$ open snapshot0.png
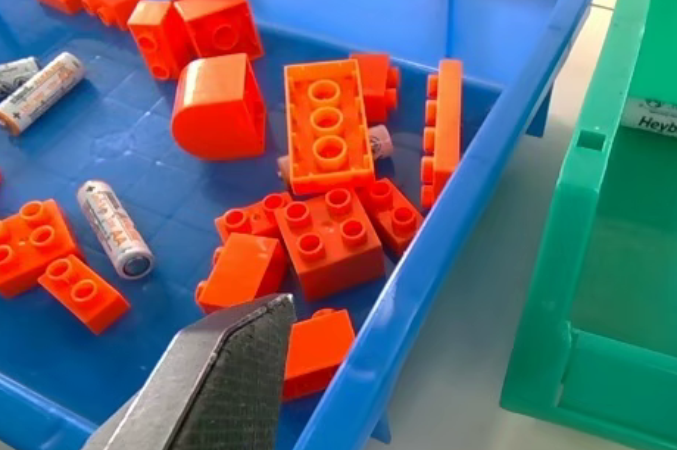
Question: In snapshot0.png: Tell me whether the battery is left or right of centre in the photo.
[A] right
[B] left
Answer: B

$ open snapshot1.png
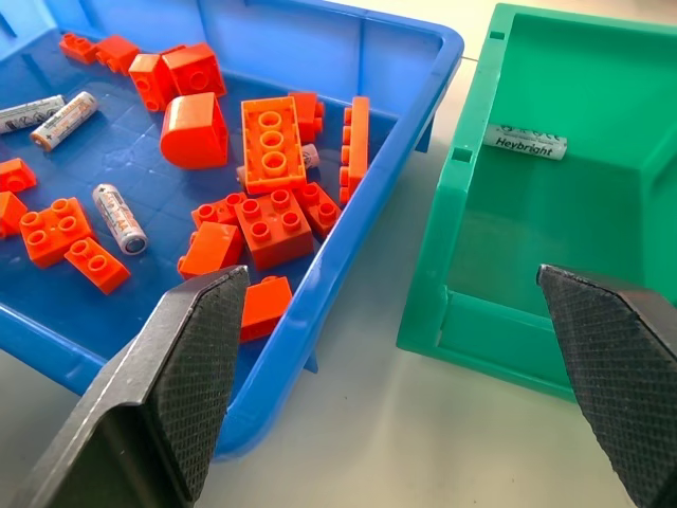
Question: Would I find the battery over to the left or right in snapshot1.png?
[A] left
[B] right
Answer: A

